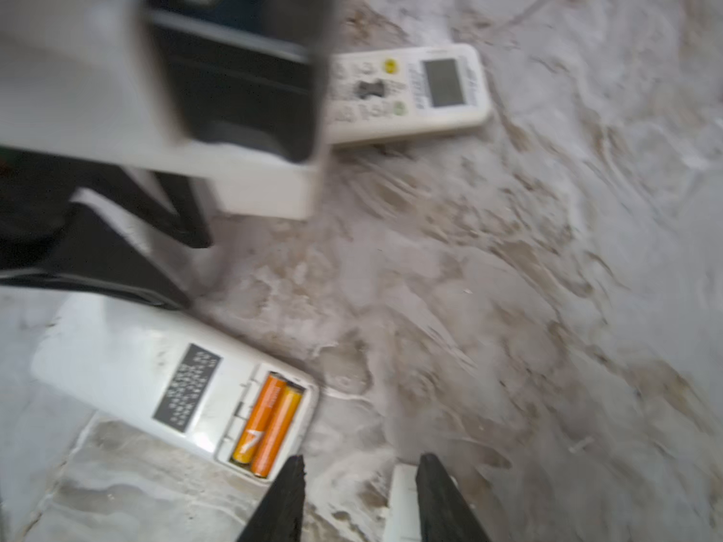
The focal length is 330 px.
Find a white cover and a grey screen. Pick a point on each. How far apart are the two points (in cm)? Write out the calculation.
White cover: at (400, 521), depth ≈ 17.9 cm
Grey screen: at (443, 82), depth ≈ 19.5 cm
Gap in the image plane ≈ 23.8 cm
Depth gap = 19.5 − 17.9 = 1.6 cm
Straight-line distance = √(gap in the image plane² + depth gap²) = √(23.8² + 1.6²) = 23.9 cm
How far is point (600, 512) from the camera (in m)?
0.194
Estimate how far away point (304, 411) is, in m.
0.168
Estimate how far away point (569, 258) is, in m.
0.214
